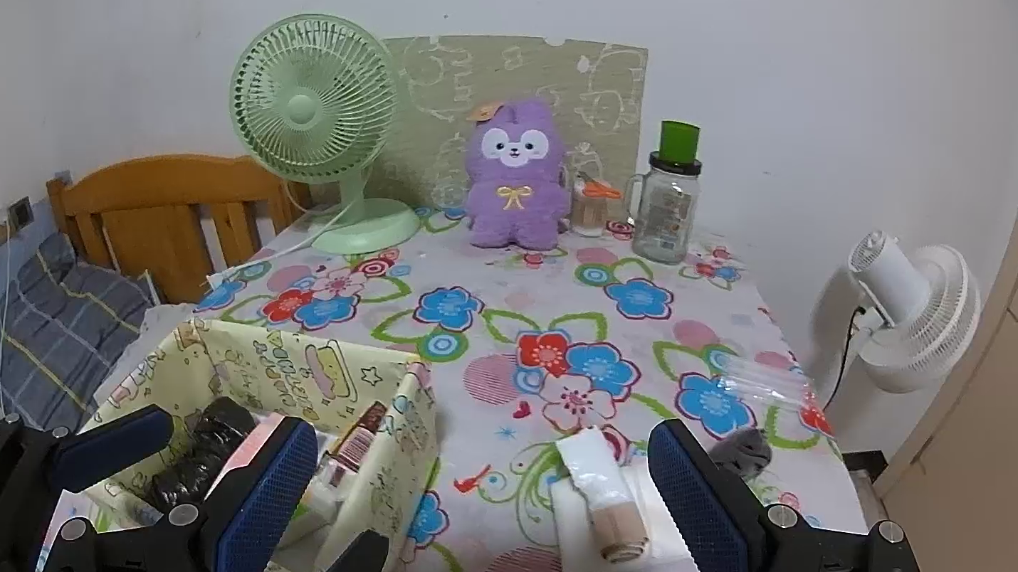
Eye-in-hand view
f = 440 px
If the green desk fan were picked up and set down at the purple plush, it would have traveled across the image to the right.
Vertical direction in the photo, the green desk fan to the purple plush: down.
